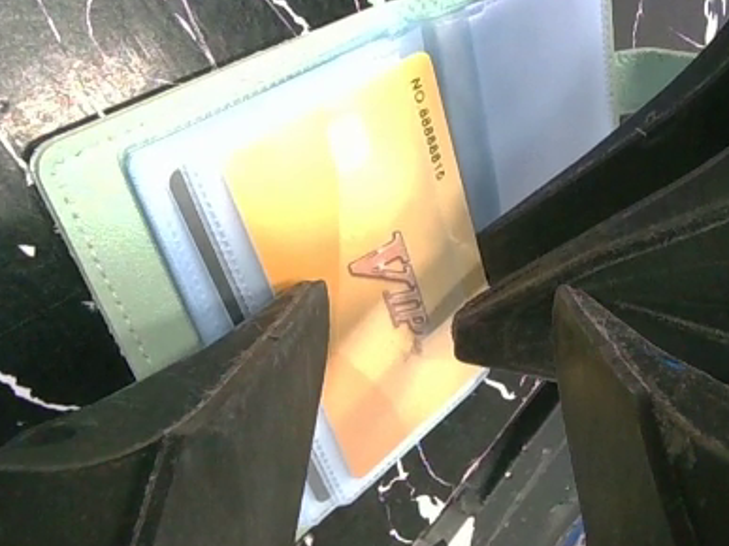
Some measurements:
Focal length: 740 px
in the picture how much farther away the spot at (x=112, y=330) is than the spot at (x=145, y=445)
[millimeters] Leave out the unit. 67
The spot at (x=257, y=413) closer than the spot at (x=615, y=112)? yes
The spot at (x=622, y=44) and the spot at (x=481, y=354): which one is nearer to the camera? spot at (x=481, y=354)
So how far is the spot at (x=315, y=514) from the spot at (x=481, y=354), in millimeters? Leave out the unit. 52
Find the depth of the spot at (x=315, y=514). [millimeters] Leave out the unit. 172
